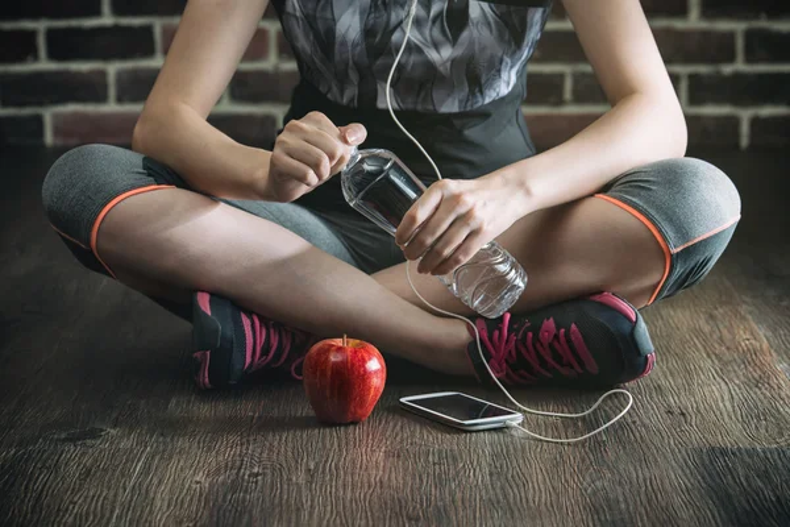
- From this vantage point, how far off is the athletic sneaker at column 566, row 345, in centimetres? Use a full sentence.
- The athletic sneaker at column 566, row 345 lies at roughly 163 cm from the camera.
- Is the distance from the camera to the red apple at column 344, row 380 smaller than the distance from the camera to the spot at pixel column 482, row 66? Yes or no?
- yes
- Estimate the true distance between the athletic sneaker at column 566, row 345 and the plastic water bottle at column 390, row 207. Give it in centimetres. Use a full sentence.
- A string stretched from the athletic sneaker at column 566, row 345 to the plastic water bottle at column 390, row 207 would measure 22 cm.
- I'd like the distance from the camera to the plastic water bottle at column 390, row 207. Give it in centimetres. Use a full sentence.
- The plastic water bottle at column 390, row 207 lies at roughly 165 cm from the camera.
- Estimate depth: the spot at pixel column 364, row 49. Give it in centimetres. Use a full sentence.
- In this image, the depth of the spot at pixel column 364, row 49 is roughly 176 cm.
